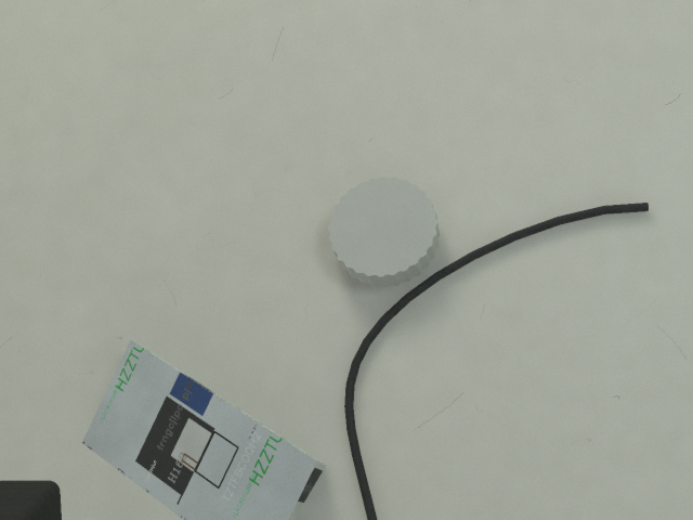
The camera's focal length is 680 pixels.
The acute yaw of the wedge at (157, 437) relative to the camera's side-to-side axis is 32°.
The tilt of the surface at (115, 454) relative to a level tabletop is 17°.
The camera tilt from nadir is 26°.
